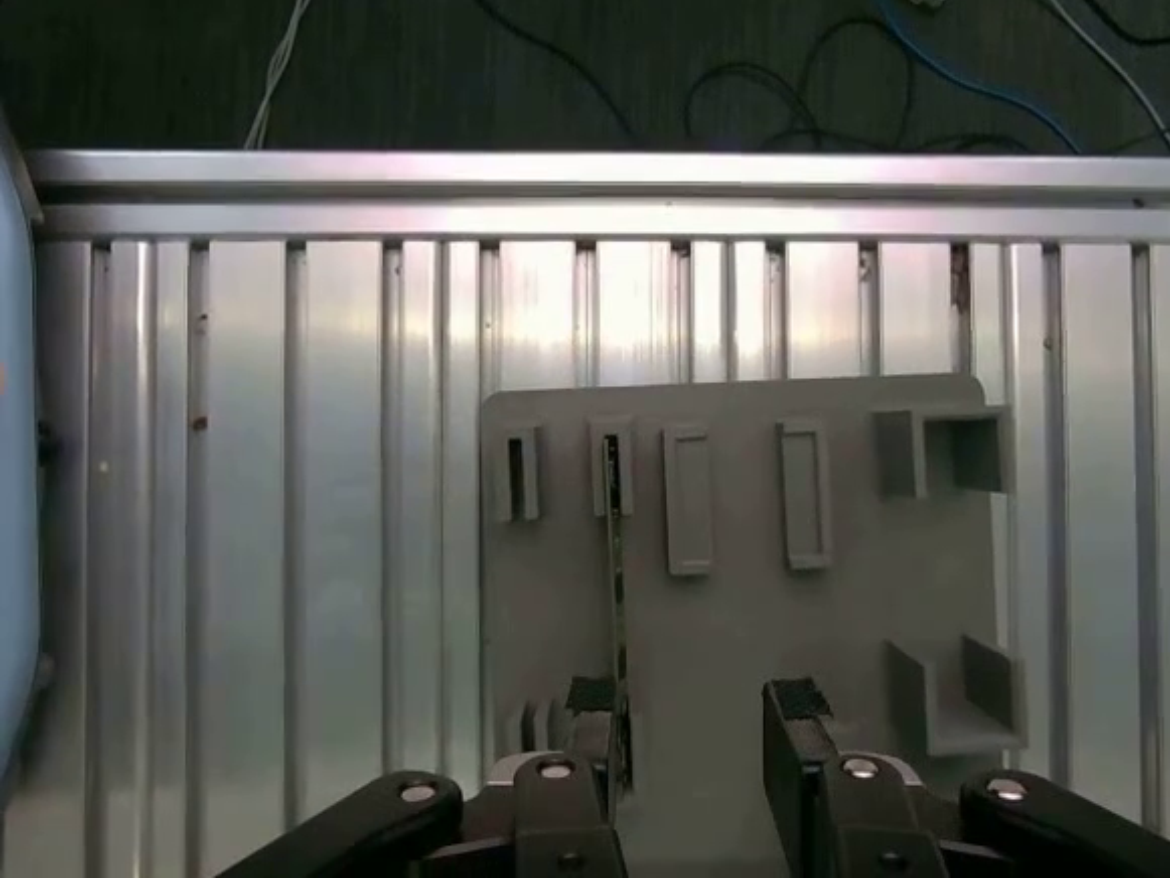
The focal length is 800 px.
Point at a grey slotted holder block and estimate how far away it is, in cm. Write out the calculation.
Position in the image: (790, 574)
Edge pixels: (486, 632), (993, 624)
Span in the image = sqrt((993 - 486)^2 + (632 - 624)^2) = 507 px
True span: about 20.7 cm
Depth = focal length * true span / span in the image = 800 * 20.7 / 507 = 32.7 cm
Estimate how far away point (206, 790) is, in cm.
32.1
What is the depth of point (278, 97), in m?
1.15
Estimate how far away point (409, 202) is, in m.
0.33
